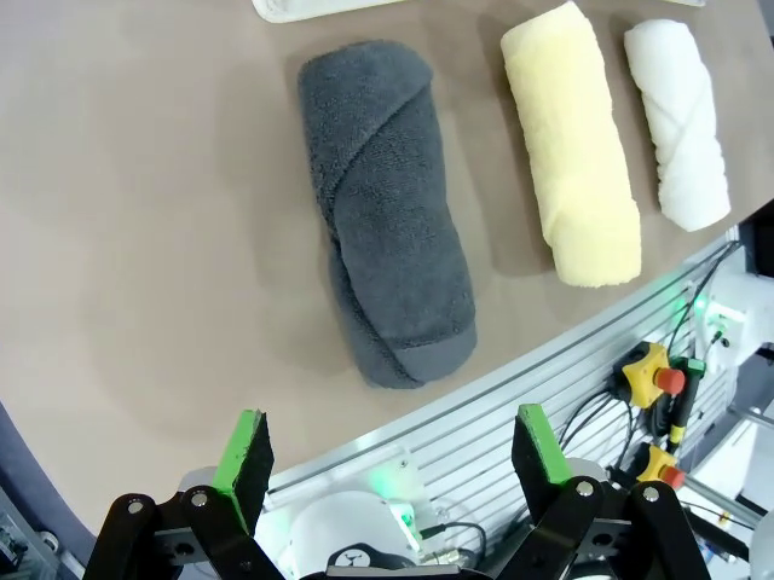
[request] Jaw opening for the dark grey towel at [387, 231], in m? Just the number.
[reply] 0.074
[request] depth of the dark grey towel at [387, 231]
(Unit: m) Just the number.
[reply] 0.241
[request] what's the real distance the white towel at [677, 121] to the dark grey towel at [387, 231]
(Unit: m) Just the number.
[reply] 0.320
